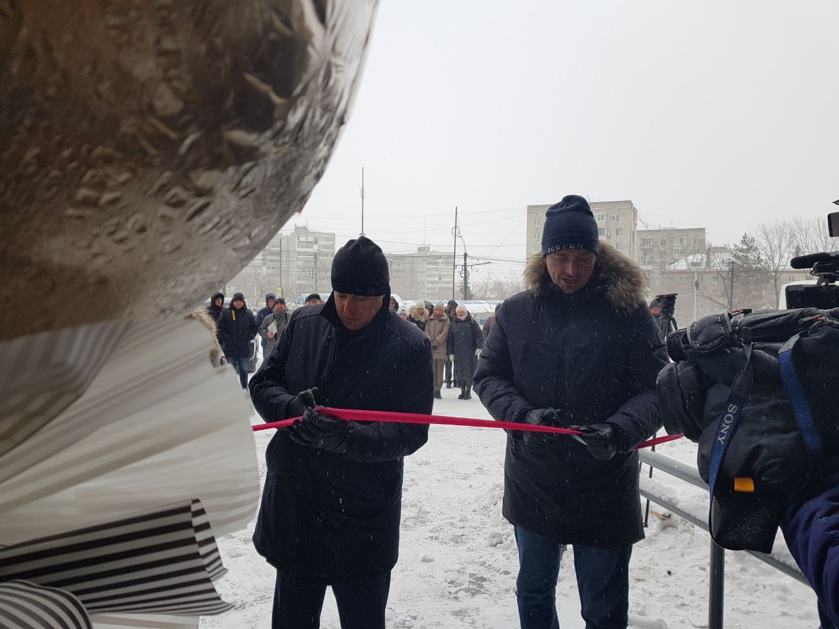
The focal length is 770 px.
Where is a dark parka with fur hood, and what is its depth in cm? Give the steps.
Location: (586, 388)
Opposite edges: (573, 542), (601, 242)
Size in the image = √((601 − 573)² + (542 − 242)²) = 301 px
Physical size ≈ 124.9 cm
Depth = focal length × physical size ÷ size in the image = 770 × 124.9 ÷ 301 = 319.5 cm
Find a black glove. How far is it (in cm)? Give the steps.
Location: (321, 432)
Opposite edges: (293, 425), (347, 438)
Size in the image = √((347 − 293)² + (438 − 425)²) = 56 px
Physical size ≈ 19.7 cm
Depth = focal length × physical size ÷ size in the image = 770 × 19.7 ÷ 56 = 270.9 cm
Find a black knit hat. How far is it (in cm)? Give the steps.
Location: (569, 227)
Opposite edges: (542, 251), (590, 208)
Size in the image = √((590 − 542)² + (251 − 208)²) = 64 px
Physical size ≈ 27.6 cm
Depth = focal length × physical size ÷ size in the image = 770 × 27.6 ÷ 64 = 332.1 cm
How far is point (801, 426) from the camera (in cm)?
210.8
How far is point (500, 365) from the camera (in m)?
3.46
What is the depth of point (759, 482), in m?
2.15
